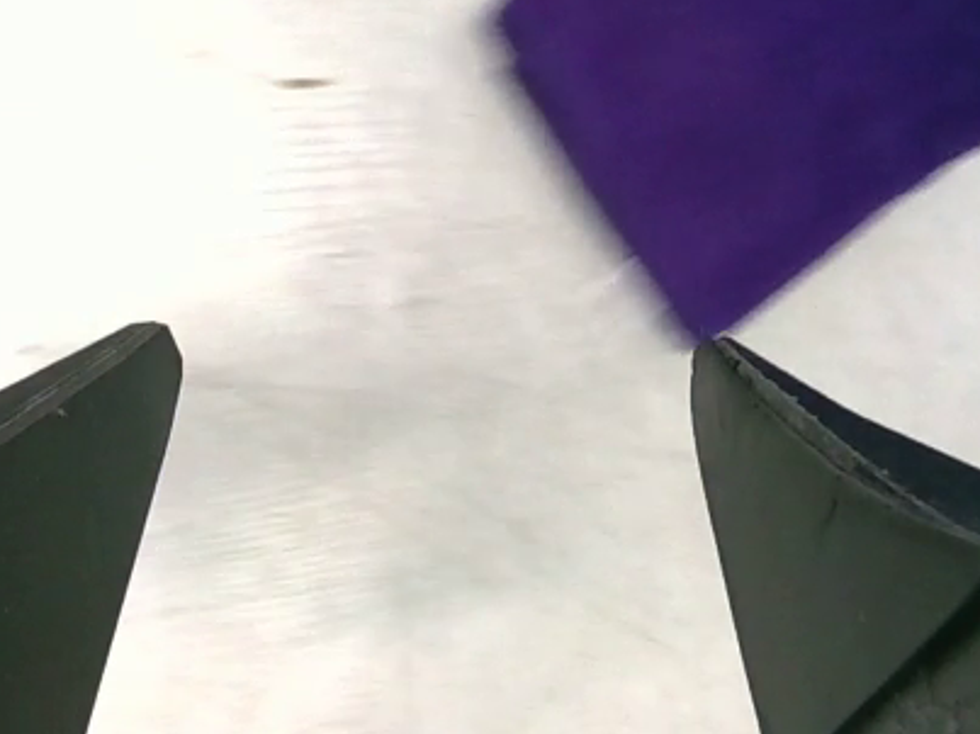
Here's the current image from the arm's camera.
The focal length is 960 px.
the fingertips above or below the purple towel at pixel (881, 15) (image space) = below
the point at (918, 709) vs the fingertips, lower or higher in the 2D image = lower
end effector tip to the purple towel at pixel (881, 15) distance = 247 mm
